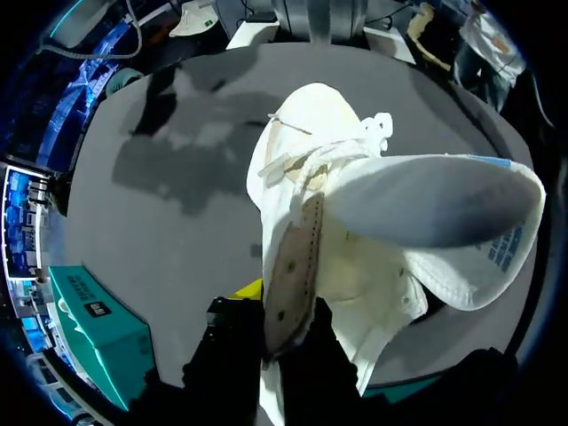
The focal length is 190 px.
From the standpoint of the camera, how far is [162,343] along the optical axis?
246 millimetres

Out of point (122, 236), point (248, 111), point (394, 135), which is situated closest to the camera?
point (394, 135)

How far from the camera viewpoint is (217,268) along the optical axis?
241 mm

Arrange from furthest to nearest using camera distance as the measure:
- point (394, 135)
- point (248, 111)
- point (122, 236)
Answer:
1. point (122, 236)
2. point (248, 111)
3. point (394, 135)

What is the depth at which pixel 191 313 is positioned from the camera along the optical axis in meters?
0.241

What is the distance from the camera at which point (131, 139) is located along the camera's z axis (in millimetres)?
311

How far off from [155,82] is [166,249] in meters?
0.438

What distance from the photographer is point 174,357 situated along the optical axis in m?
0.239

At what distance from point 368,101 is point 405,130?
0.233 feet

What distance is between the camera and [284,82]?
25.6 cm

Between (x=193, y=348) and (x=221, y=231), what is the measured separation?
219mm

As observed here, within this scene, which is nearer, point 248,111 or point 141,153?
point 248,111

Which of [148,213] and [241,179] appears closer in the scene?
[241,179]

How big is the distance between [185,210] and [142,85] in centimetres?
45.6

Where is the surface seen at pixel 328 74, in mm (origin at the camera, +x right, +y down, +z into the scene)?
(85, -233, 245)

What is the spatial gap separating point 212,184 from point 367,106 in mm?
262

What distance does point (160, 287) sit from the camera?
25.6 centimetres

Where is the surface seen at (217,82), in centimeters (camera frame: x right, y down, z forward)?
(-11.4, -24.5, 28.1)

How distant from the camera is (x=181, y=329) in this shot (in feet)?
0.793

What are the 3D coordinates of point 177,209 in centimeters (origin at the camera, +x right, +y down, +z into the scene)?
(-15.7, -0.4, 26.3)

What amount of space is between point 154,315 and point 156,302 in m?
0.033

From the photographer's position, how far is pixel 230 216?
246mm

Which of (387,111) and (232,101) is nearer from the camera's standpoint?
(387,111)
